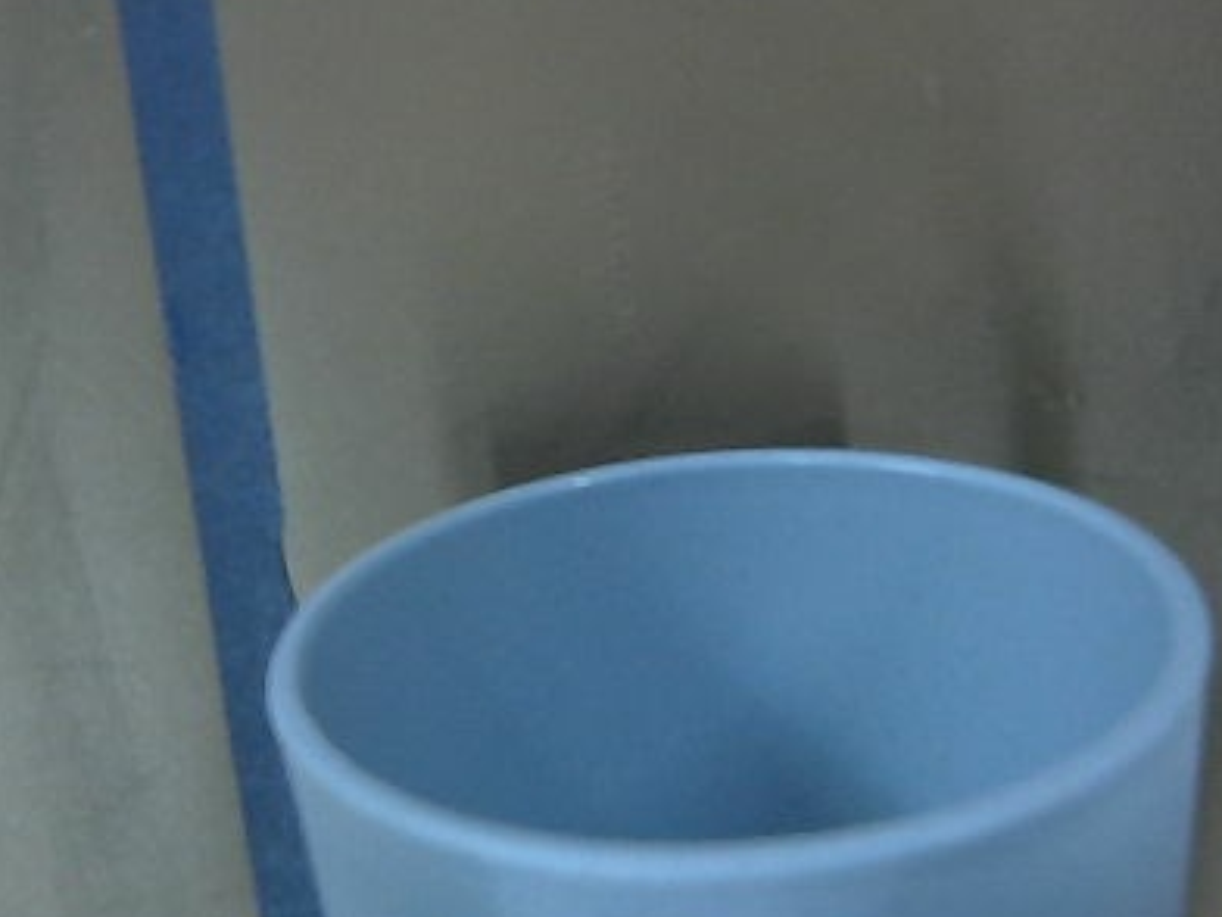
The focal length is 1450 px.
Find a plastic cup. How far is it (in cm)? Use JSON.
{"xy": [749, 787], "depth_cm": 16.9}
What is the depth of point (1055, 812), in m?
0.114
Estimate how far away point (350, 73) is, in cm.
15.4
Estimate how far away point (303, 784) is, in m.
0.134
